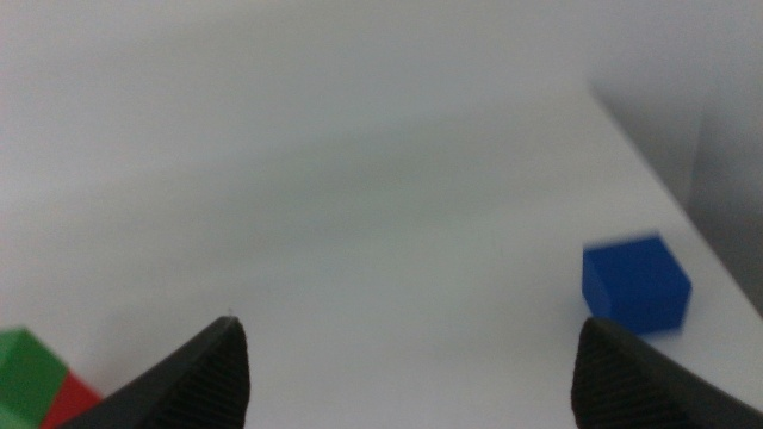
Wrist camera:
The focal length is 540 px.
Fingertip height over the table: 0.233 meters.
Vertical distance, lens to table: 0.336 meters.
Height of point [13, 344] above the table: 0.108 meters.
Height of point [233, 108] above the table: 0.031 meters.
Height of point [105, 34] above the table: 0.147 meters.
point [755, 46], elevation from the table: 0.022 meters.
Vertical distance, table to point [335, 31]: 0.099 meters.
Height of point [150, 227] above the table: 0.000 meters.
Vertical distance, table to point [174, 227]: 0.000 meters.
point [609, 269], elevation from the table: 0.060 meters.
